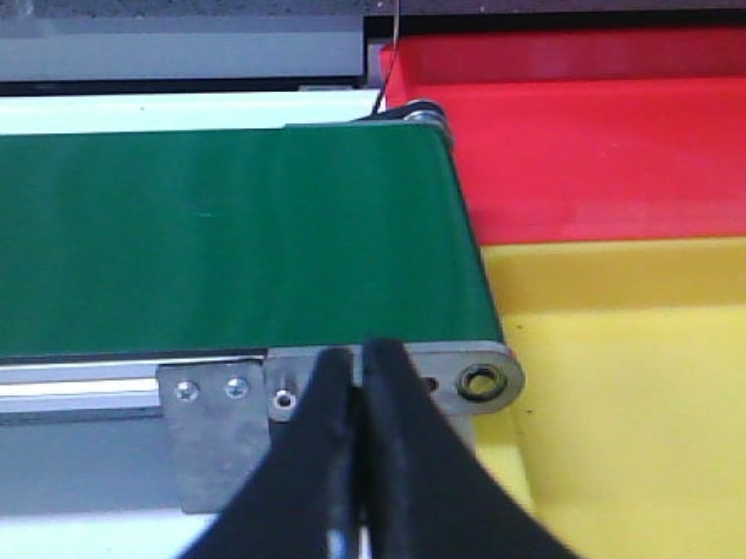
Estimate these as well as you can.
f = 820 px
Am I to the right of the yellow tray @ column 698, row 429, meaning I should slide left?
No
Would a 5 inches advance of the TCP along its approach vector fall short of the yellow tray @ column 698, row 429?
Yes
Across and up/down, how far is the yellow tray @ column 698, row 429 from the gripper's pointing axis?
5.0 inches right, 5.0 inches down
